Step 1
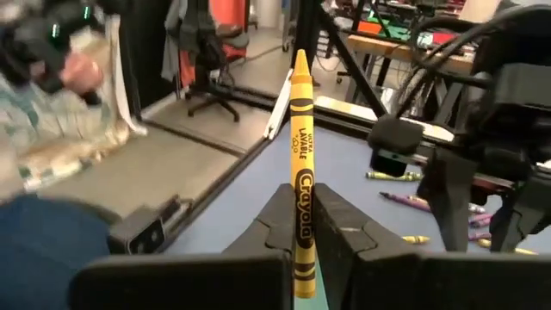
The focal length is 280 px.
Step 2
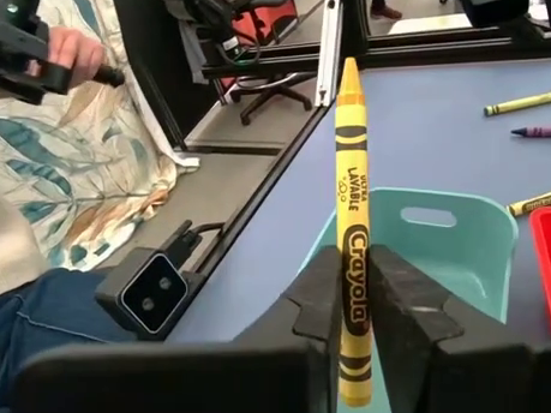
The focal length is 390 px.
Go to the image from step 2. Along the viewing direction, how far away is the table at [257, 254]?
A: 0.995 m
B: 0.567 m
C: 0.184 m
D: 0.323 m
D
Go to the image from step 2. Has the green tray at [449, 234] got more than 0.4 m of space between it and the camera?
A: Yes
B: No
B
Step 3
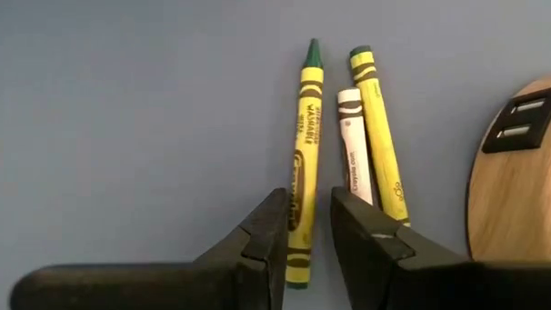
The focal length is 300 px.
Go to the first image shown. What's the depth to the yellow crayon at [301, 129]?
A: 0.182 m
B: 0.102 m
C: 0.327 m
B
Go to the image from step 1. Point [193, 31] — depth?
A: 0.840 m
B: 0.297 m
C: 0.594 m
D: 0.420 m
C
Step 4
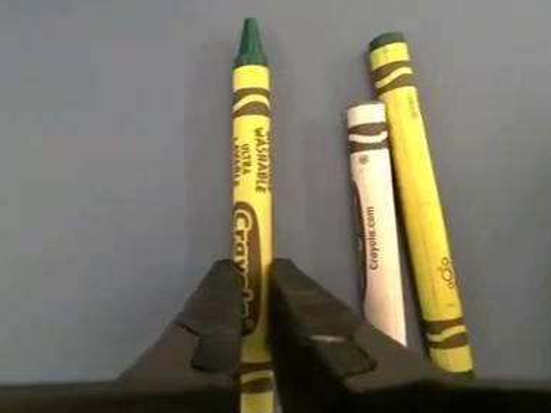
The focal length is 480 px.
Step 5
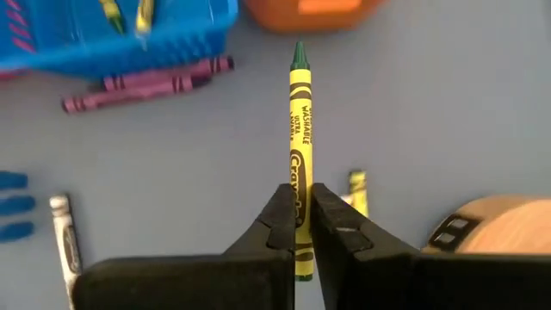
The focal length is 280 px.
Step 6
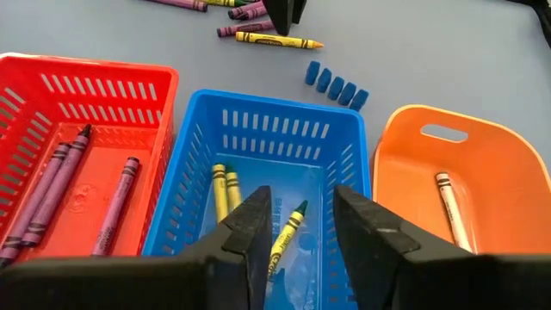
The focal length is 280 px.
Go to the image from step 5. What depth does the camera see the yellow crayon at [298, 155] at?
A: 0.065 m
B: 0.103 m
B
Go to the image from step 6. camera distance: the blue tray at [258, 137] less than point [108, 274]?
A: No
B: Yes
A
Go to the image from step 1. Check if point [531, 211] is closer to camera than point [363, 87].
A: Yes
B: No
A
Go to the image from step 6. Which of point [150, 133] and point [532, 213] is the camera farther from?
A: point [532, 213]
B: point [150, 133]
B
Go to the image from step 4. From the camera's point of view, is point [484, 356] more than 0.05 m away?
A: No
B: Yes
B
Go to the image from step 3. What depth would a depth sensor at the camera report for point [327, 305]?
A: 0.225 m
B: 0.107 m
B
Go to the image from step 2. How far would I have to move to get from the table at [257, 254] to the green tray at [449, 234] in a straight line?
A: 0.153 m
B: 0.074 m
A
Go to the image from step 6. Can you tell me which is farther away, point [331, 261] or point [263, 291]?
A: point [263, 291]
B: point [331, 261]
B
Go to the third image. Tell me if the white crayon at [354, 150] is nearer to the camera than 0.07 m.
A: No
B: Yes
A
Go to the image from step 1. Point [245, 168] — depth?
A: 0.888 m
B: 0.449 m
B
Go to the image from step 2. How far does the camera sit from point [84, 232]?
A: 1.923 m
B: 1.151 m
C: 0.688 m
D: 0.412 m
A
